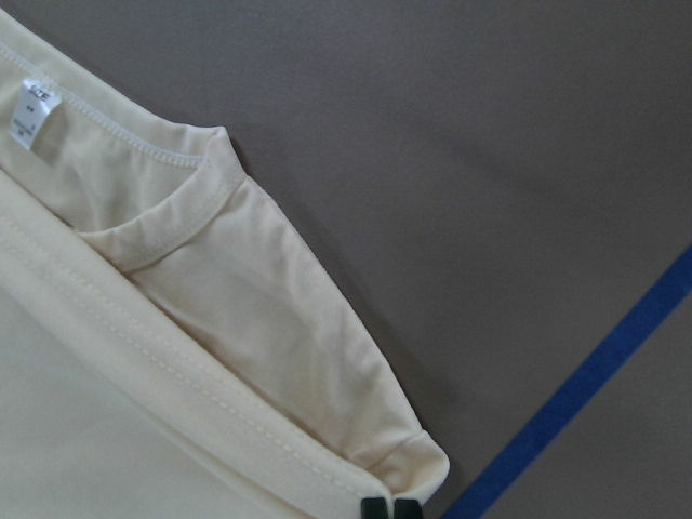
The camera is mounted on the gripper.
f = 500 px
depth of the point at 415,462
176 millimetres
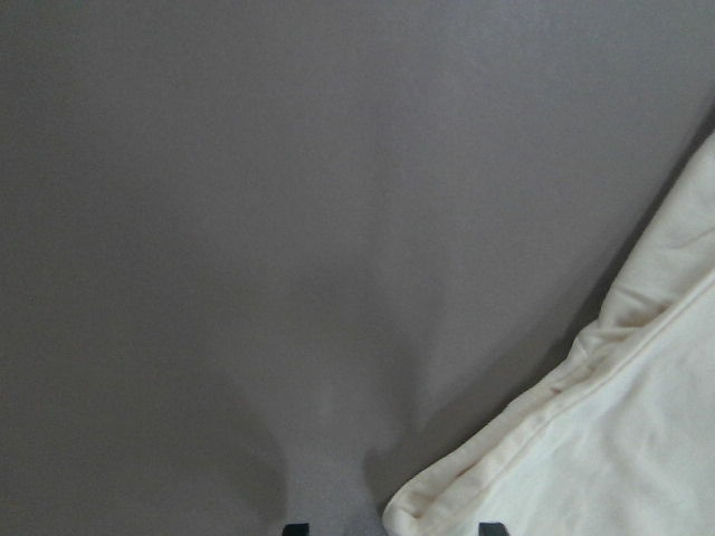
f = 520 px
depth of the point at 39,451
143 millimetres
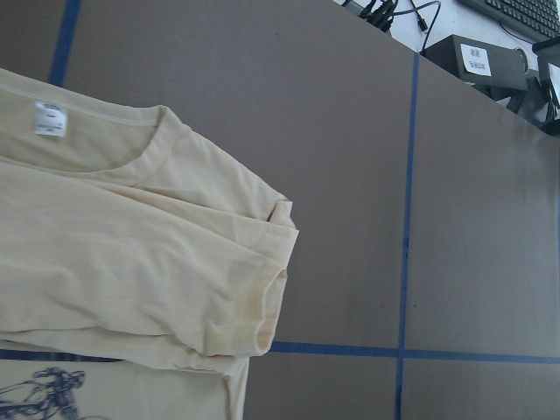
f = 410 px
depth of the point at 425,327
519 millimetres
